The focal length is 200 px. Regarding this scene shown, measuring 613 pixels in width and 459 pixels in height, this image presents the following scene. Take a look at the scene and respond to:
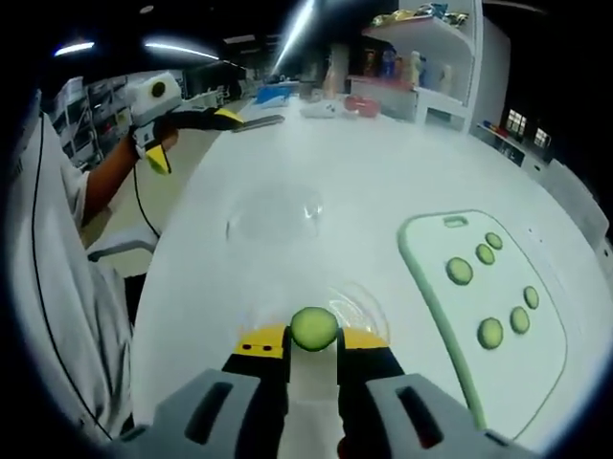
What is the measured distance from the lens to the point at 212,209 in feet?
0.777

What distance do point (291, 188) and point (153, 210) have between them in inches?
81.62

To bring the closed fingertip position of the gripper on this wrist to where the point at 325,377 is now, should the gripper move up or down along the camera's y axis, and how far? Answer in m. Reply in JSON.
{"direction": "down", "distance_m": 0.044}

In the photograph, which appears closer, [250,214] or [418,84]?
[250,214]

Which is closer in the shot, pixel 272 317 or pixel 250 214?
pixel 272 317

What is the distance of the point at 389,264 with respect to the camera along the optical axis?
0.589 feet

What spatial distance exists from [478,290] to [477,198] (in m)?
0.219

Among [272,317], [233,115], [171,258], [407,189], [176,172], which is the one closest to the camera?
[272,317]

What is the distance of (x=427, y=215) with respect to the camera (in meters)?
0.230

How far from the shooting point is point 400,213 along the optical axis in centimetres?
23.4

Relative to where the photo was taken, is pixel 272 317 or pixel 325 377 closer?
pixel 325 377

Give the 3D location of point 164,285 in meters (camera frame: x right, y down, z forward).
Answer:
(-0.151, 0.055, 0.152)

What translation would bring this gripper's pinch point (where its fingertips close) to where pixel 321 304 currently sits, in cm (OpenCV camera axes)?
(-0.8, 0.3, 2.3)

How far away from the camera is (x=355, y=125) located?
53.8cm

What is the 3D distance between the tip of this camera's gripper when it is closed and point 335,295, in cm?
3.0

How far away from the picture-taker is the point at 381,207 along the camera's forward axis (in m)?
0.242

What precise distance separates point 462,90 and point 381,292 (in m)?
1.078

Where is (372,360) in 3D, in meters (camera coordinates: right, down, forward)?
(0.023, 0.056, 0.070)

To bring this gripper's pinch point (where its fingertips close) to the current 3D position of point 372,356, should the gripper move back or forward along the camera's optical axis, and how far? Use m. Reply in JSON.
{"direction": "back", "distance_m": 0.053}

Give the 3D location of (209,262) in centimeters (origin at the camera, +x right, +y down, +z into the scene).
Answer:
(-10.6, 3.2, 17.7)

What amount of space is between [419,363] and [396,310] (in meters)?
0.050

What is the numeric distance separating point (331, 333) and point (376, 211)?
0.534 feet

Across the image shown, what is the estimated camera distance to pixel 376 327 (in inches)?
5.35

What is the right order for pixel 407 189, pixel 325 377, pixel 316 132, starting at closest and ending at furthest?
pixel 325 377 < pixel 407 189 < pixel 316 132

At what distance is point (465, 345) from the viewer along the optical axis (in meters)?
0.109

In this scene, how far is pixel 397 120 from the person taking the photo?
2.190ft

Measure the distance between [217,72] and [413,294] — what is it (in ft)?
23.928
